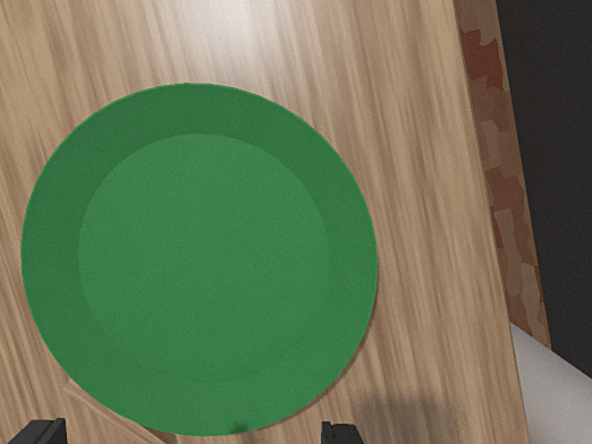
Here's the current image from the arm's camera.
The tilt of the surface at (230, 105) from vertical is 50°.
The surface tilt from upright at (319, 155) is 50°.
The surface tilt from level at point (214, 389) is 37°.
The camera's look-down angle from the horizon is 84°.
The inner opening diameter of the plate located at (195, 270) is 23.1 cm.
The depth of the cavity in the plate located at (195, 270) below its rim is 2.2 cm.
